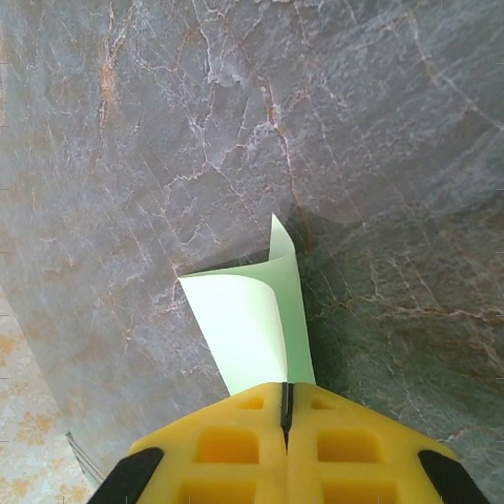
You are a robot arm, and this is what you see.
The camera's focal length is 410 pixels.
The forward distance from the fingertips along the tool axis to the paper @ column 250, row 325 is 0.039 metres.
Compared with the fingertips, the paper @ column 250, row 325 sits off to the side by 0.013 metres to the left.
